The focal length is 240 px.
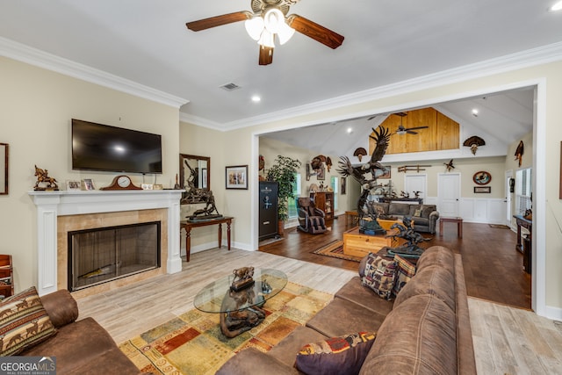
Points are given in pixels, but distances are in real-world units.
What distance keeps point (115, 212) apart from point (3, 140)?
130cm

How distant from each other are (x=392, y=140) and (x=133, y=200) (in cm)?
967

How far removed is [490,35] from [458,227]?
5626 mm

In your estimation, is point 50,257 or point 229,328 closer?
point 229,328

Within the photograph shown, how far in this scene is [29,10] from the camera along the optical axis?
201 cm

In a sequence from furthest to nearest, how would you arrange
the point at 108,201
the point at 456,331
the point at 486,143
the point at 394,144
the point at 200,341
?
the point at 394,144, the point at 486,143, the point at 108,201, the point at 200,341, the point at 456,331

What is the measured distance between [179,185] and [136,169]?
852 millimetres

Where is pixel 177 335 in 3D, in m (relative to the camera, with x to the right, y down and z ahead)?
(-0.94, 1.35, 2.17)

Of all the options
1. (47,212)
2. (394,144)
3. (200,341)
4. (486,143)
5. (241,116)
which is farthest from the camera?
(394,144)

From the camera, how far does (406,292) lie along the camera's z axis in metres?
1.49

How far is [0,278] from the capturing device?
226cm

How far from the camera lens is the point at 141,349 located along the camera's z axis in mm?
2000

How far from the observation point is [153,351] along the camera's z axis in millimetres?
1969

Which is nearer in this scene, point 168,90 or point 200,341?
point 200,341

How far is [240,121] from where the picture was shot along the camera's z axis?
5.16 metres

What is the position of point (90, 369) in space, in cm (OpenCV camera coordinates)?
(-96, 92, 121)

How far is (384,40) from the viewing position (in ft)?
7.91

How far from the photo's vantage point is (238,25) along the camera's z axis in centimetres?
217

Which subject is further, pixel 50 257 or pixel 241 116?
pixel 241 116

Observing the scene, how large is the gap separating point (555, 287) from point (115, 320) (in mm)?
4553

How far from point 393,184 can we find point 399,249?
8521 millimetres

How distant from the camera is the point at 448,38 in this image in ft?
7.72

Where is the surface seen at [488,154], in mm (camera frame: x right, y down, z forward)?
(7079, -1137, 8156)
